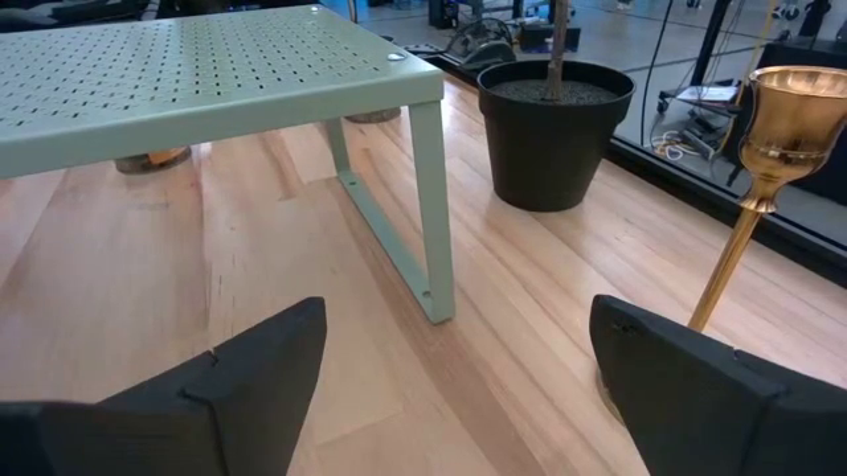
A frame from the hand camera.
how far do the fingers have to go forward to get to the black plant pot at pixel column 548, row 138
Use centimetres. 22 cm.
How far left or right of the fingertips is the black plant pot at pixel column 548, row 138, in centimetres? Right 8 cm.
